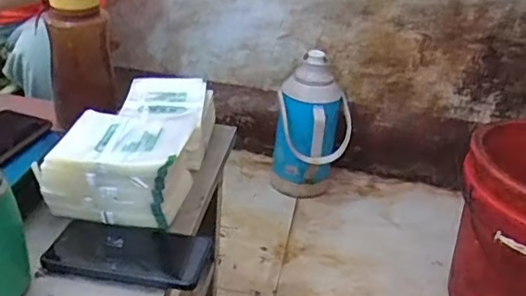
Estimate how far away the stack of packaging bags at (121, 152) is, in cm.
73.8
